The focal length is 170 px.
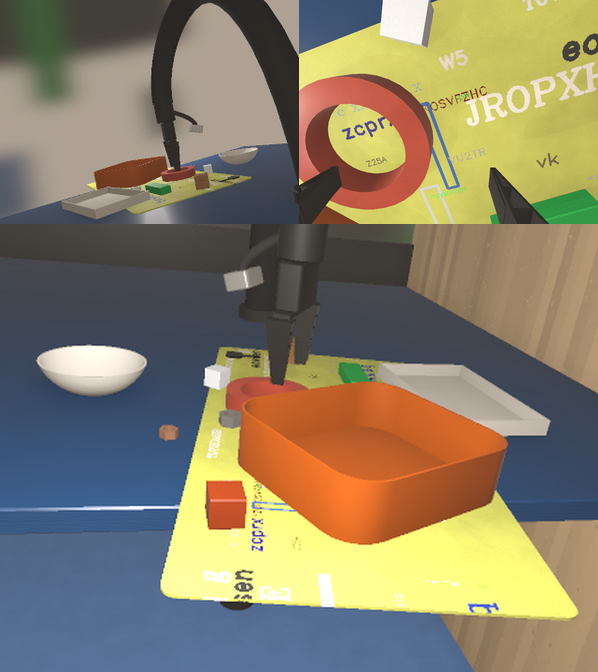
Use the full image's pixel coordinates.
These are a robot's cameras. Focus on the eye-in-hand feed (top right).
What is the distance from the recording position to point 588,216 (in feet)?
0.48

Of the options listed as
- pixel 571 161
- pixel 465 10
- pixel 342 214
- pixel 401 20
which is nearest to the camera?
pixel 401 20

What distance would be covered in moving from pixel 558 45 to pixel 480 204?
0.16 metres

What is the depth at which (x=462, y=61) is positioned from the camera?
0.13m

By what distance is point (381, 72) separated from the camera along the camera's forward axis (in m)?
0.13

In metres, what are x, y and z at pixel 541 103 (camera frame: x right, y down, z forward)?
(0.076, -0.007, 0.137)

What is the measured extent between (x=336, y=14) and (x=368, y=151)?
0.370 feet

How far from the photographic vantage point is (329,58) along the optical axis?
130 mm

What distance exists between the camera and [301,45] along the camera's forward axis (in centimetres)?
13.0

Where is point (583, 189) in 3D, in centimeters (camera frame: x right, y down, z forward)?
(12.9, 7.5, 16.0)

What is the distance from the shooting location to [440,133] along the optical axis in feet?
0.48

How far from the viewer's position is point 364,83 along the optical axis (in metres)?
0.11

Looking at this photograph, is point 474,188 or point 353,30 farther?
point 474,188

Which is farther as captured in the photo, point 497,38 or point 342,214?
point 342,214

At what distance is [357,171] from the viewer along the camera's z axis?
159 mm

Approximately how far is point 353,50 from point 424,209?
0.16m

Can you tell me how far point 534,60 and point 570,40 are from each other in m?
0.03

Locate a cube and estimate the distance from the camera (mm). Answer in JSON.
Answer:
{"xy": [407, 20], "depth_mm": 98}

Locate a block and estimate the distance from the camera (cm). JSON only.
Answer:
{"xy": [566, 209], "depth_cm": 15.0}
